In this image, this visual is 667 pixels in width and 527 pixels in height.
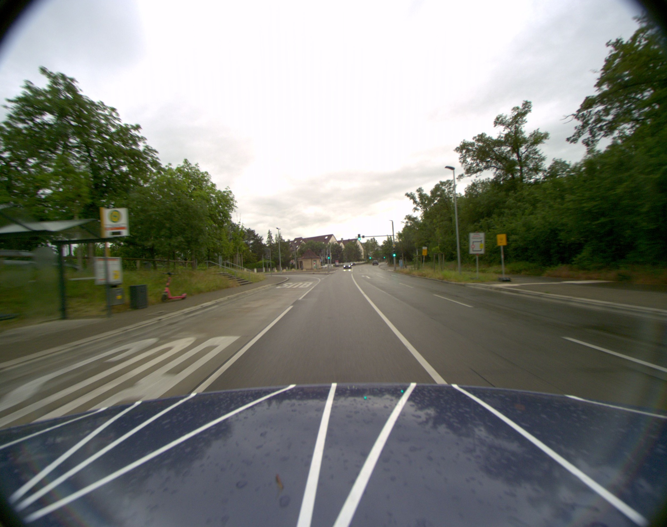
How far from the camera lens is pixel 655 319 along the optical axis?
5.39 meters

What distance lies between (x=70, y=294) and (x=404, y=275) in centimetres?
2424

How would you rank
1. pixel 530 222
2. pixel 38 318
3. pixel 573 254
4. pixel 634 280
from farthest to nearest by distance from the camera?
pixel 530 222 > pixel 573 254 > pixel 634 280 > pixel 38 318

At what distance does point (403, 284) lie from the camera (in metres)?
16.3

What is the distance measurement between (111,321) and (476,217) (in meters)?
36.3

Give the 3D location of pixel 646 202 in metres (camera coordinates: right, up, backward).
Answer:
(12.94, 2.63, -9.74)

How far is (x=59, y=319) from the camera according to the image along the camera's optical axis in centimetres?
702

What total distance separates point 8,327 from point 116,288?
2269 millimetres

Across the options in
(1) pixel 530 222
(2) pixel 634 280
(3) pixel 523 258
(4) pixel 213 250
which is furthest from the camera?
(4) pixel 213 250

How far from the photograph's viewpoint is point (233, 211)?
2536 cm

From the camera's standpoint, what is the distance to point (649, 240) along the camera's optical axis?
10322 mm

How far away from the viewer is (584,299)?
7.76m

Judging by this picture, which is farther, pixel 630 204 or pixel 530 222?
pixel 530 222

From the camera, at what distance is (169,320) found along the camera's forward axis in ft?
22.8

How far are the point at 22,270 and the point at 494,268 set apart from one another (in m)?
28.0

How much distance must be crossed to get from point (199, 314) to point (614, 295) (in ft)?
47.6

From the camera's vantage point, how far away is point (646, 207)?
29.9ft

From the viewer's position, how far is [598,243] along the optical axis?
12727 millimetres

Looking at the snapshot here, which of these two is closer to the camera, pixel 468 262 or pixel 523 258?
pixel 523 258

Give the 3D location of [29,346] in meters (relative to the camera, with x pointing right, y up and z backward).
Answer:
(-6.40, -1.68, -4.91)

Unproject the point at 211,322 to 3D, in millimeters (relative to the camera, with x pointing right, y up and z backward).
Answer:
(-3738, -1715, -7116)

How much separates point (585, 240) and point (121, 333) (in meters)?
23.8
